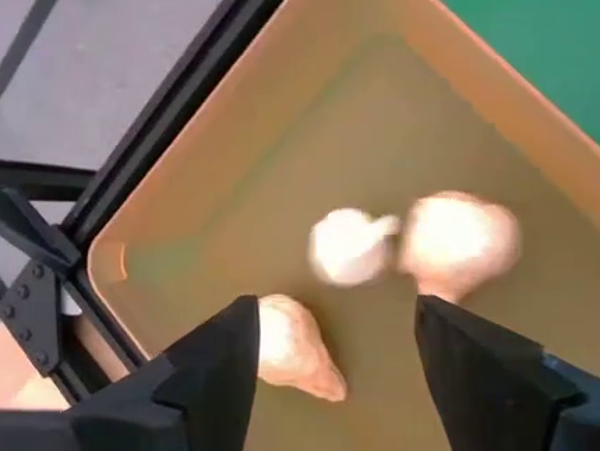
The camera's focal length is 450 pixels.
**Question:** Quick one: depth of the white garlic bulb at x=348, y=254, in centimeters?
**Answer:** approximately 20.7 cm

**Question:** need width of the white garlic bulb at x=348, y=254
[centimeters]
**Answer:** approximately 3.8 cm

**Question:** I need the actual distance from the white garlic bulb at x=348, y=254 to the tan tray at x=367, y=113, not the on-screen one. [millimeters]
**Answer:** approximately 71 mm

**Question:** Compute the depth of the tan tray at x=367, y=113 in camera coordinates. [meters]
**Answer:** approximately 0.222 m

